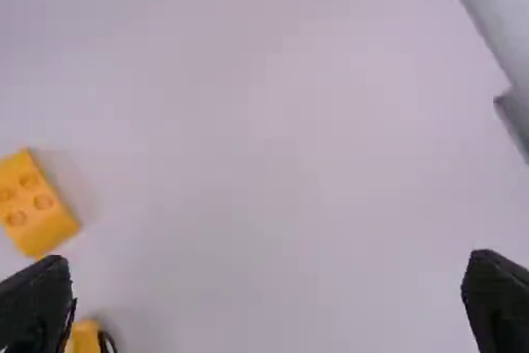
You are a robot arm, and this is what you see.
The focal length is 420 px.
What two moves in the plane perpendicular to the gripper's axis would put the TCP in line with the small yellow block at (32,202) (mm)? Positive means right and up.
-137, -71
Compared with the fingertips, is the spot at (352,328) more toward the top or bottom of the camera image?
bottom
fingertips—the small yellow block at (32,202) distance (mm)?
196
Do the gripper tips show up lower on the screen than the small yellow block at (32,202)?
yes
